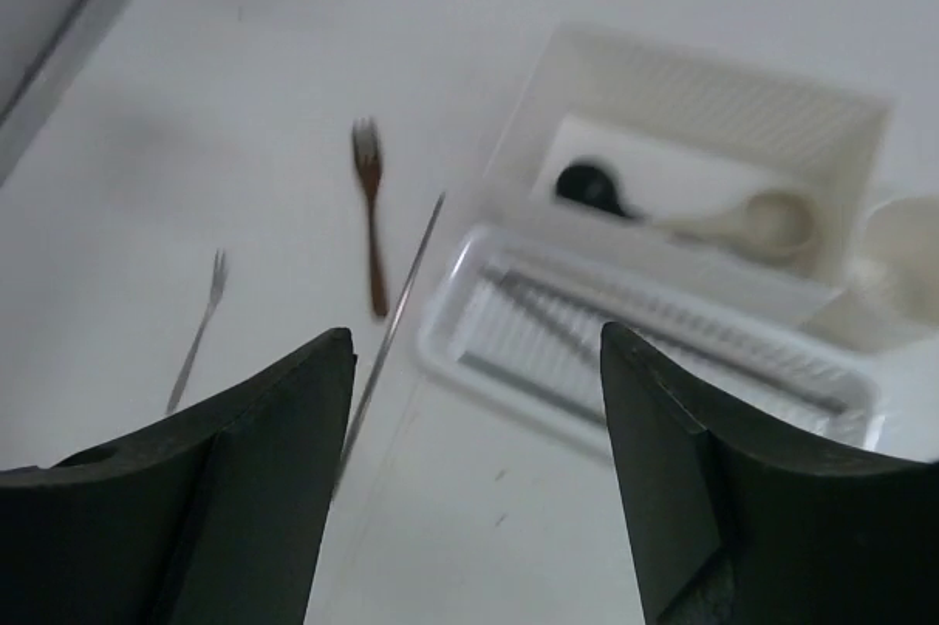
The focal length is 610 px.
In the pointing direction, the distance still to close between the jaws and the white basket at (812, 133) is 22.0 centimeters.
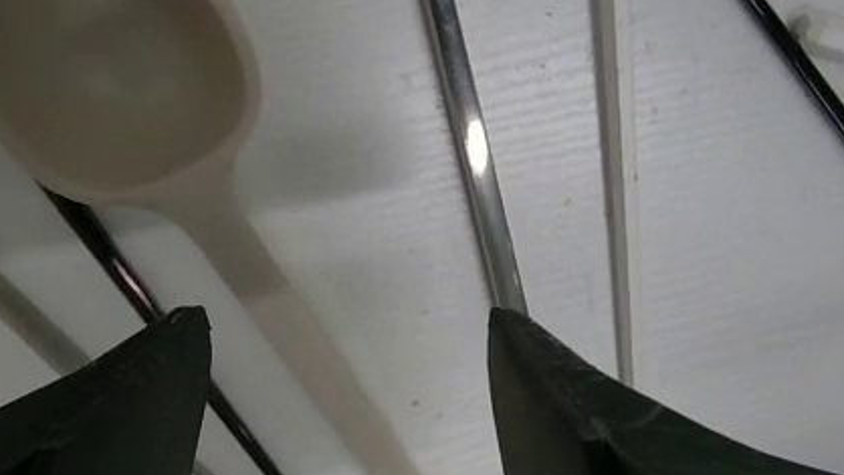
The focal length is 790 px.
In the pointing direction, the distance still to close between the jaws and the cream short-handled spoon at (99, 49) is 3.9 centimeters.
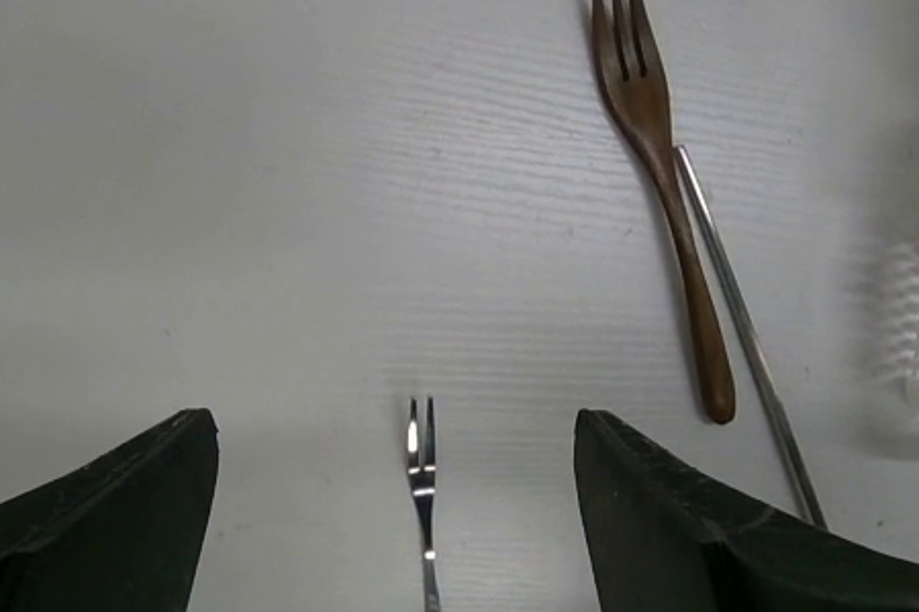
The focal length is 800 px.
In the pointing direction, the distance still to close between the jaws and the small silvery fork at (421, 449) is 6.7 centimeters.
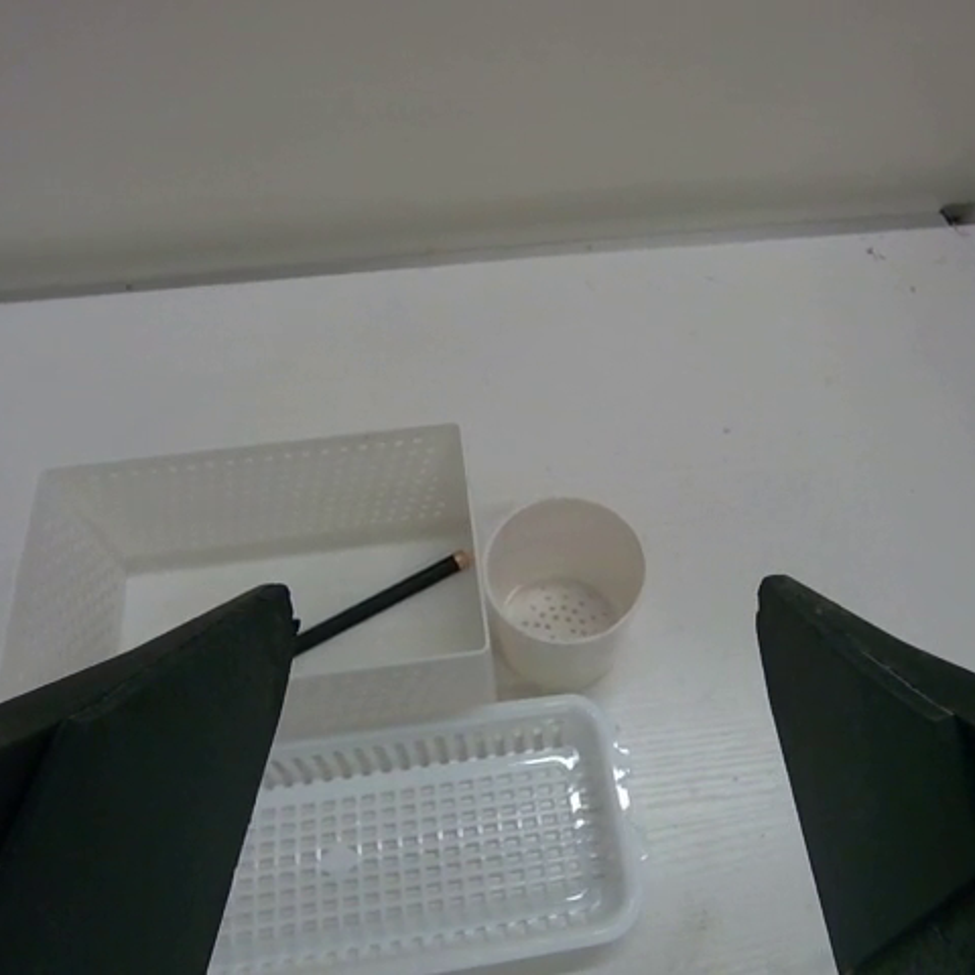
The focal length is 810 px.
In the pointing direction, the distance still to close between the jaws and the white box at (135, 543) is 17.4 centimeters.
